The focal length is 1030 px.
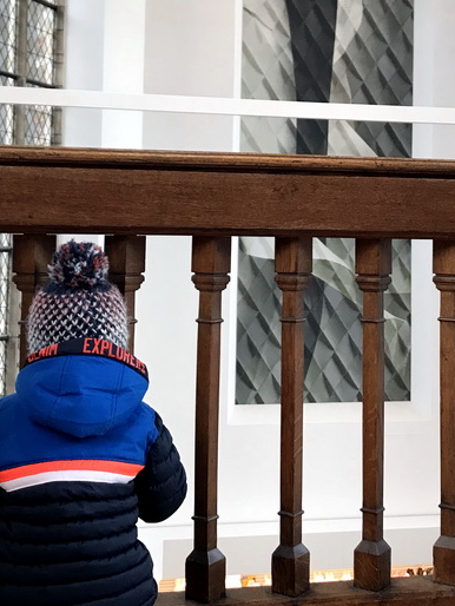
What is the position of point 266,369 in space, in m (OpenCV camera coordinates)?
(0.21, 0.35, 5.64)

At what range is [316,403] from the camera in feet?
18.8

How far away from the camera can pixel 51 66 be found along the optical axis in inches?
205

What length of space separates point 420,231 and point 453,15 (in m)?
4.34

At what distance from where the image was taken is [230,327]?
5.55 m

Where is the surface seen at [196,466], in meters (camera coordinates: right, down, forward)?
(-0.05, 0.27, 1.75)

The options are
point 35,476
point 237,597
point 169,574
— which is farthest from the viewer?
point 169,574

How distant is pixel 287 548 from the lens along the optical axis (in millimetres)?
1756

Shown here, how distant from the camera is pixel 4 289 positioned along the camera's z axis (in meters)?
4.96

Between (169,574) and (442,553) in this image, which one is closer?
(442,553)

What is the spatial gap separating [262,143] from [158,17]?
0.86m

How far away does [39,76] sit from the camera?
5.12 m

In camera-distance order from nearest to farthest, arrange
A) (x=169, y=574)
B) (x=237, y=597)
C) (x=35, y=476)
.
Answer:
(x=35, y=476) < (x=237, y=597) < (x=169, y=574)

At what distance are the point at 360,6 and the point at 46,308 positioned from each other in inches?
184

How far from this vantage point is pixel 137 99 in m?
1.54

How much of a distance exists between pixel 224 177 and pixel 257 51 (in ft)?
13.4

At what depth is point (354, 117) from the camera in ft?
5.25

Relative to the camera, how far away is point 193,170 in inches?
65.1

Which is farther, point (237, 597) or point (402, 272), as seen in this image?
point (402, 272)

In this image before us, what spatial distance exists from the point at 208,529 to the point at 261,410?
390 cm

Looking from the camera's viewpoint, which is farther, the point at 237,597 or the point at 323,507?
the point at 323,507

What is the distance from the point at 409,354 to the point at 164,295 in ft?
5.00

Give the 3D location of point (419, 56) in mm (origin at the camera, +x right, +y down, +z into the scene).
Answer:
(1091, -1404, 5757)
